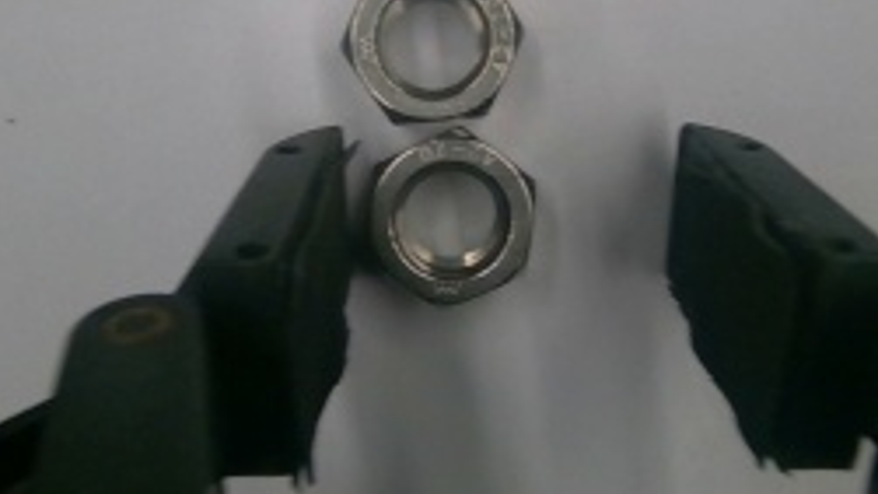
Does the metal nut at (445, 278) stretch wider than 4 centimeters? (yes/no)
No.

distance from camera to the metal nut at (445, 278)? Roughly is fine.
Roughly 10 centimeters from the viewpoint.

